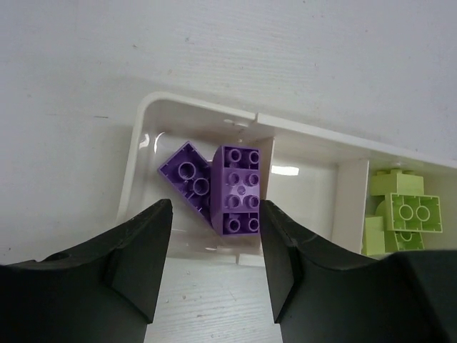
If the green brick at pixel column 398, row 181 were mistakenly moved to exactly where the purple brick at pixel column 235, row 174 is, would it shift to the right or left?
Answer:
left
Is the green brick at pixel column 398, row 181 the wrong answer to 'which is more to the right in this image, the green brick at pixel column 398, row 181 or the purple brick at pixel column 235, row 174?'
Answer:
no
